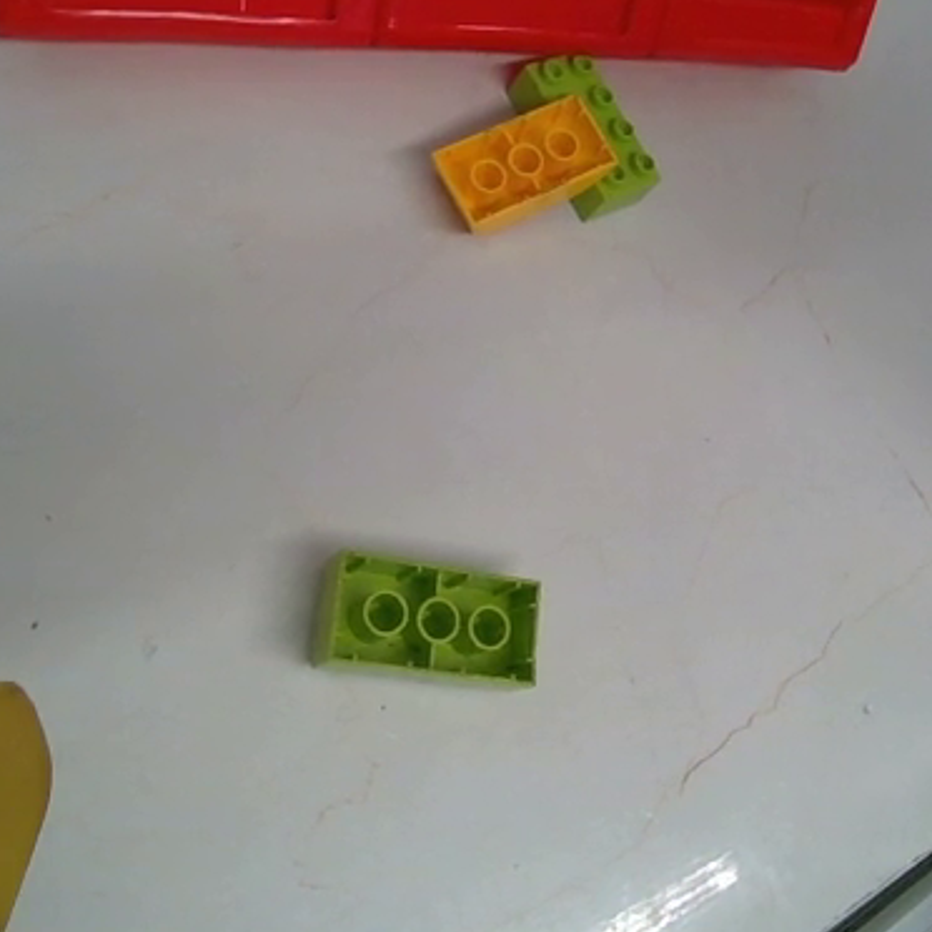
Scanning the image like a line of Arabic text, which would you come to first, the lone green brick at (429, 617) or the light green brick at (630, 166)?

the light green brick

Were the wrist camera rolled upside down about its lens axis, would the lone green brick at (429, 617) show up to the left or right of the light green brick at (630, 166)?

right

